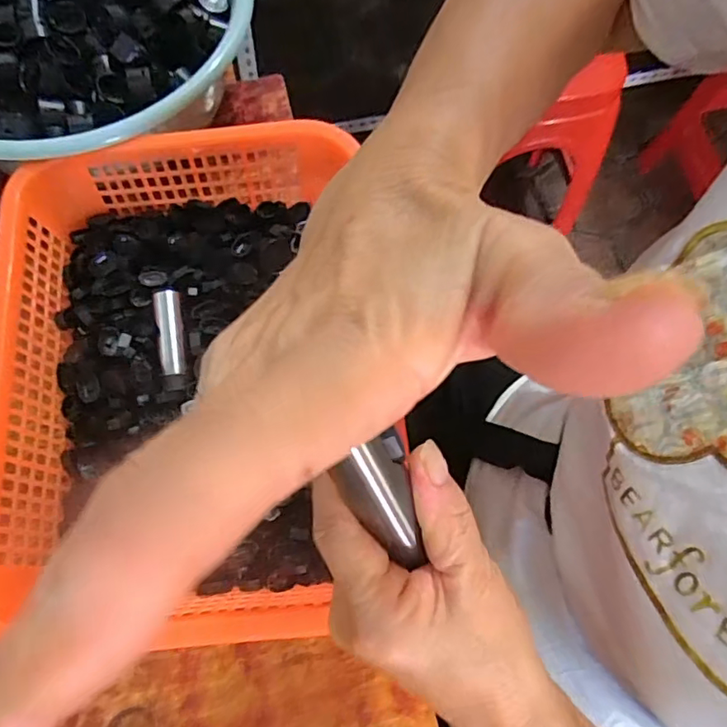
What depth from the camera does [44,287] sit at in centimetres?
38.6

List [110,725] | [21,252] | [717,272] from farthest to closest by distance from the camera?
[21,252]
[110,725]
[717,272]

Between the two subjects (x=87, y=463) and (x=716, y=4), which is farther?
(x=87, y=463)

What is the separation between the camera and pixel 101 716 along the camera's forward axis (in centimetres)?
33.2

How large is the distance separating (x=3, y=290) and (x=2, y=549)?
162 mm

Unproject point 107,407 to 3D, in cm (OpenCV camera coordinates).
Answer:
(-17.6, 3.1, 36.9)

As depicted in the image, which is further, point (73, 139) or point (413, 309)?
point (73, 139)

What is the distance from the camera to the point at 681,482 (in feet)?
0.763

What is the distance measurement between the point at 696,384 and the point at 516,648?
0.426 ft

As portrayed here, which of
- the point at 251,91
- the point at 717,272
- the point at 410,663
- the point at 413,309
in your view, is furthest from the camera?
the point at 251,91

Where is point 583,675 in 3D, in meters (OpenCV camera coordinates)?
(0.142, 0.204, 0.350)

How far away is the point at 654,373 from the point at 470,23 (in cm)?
15.9

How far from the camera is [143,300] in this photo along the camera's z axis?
16.19 inches

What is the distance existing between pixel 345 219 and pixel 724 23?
198 mm

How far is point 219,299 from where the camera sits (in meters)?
0.408

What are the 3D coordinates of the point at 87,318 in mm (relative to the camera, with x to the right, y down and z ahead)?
(-198, -31, 389)

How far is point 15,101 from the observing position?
40.5 cm

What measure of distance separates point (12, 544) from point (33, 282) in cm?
17.7

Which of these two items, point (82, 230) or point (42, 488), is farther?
point (82, 230)

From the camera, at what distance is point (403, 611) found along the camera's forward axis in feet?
0.636

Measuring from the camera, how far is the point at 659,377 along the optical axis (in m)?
0.246

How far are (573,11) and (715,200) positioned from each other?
0.092 meters

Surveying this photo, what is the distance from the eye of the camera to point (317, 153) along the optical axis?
412 millimetres
